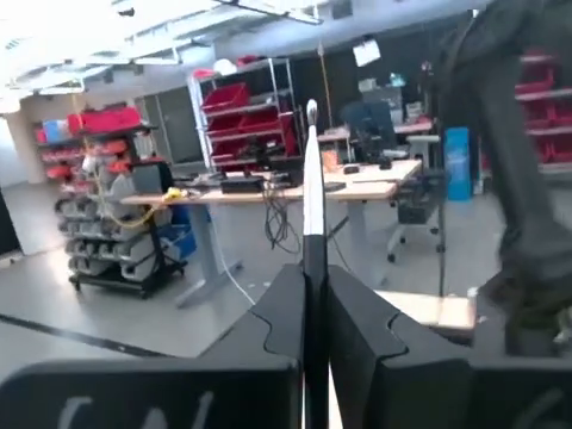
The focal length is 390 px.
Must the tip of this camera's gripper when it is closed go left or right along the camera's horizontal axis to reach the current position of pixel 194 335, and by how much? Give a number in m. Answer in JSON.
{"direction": "left", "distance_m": 0.546}

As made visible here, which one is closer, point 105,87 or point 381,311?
point 381,311

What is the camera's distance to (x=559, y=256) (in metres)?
0.40

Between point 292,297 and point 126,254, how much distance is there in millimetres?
2955

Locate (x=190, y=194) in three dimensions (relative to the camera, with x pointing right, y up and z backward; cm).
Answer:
(-55.8, 11.4, -223.1)

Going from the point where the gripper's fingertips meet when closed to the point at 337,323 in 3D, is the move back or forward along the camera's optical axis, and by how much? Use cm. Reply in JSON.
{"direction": "back", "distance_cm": 2.8}

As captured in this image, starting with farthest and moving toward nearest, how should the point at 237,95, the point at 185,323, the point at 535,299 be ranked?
the point at 237,95 > the point at 185,323 > the point at 535,299

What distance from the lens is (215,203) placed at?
212.8cm

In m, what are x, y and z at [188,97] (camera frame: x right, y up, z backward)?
(-1.290, 1.554, -5.092)

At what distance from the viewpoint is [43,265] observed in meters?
3.97

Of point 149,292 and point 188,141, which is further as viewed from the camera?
point 188,141

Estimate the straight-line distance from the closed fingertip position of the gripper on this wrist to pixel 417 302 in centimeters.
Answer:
57.4

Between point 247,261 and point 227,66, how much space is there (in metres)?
2.85

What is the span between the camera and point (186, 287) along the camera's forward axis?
2916 mm

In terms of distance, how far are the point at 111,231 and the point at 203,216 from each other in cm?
66.9

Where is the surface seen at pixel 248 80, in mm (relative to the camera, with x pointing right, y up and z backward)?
(-468, 1657, -4771)

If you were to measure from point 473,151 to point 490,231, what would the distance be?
100.4 centimetres

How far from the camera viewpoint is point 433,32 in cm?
388.5

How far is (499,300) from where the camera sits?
17.73 inches

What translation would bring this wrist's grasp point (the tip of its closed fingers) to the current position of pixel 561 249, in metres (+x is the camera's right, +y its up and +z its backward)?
(0.281, -0.017, -0.296)

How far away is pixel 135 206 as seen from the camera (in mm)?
2627

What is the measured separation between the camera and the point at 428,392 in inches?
1.74

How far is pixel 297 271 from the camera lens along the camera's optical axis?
0.10 metres

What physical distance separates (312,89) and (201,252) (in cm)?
259.4

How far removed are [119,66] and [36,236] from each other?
249.2 centimetres

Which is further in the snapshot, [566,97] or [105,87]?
[105,87]

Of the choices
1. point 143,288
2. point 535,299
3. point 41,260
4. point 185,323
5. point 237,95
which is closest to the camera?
point 535,299
